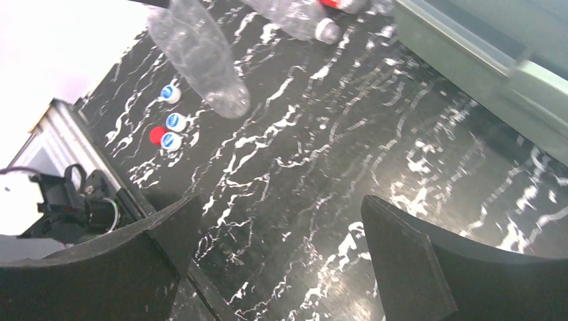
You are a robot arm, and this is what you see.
[request] To touch the red cap near x=159, y=132, would the camera have to travel farther than the plain bottle near x=184, y=30 is from it?
[reply] yes
[request] If you cropped rows off the bottom of the photo one at a time, which of the red cap near x=159, y=132 or the plain bottle near x=184, y=30 would disappear first?
[reply] the red cap
[request] Suppose you skip the red cap near x=159, y=132 except when it is farther from the camera than the plain bottle near x=184, y=30. Do you skip the red cap near x=159, y=132?
[reply] no
